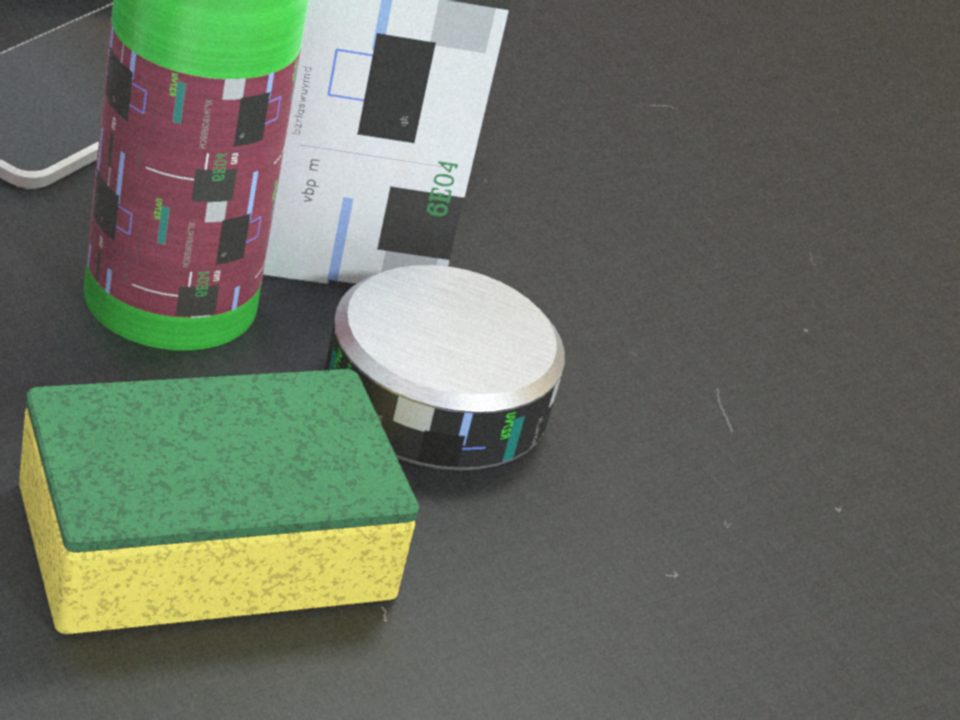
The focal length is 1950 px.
Taking depth into account, what's the distance between the sponge at (211,498) and the can at (449,364), in mm? -> My estimate is 121 millimetres.
Find the distance between point (264,66) and point (321,488). [mm] -> Straight line: 148 millimetres.
is the camera less than 300 millimetres away from the sponge at (211,498) -> Nope
Work out how far point (510,442) is from the camera's viewpoint. [mm] -> Close to 694 millimetres.
Work out how far point (910,505) is from point (300,479). [mm] -> 251 millimetres or so.
Estimate the camera's range to point (321,488). [mm] -> 612 millimetres, roughly.
what is distance of point (426,372) to the camera
[mm] -> Maybe 681 millimetres.
Which has the lower depth value, point (61,592) or point (910,505)? -> The closer one is point (61,592).
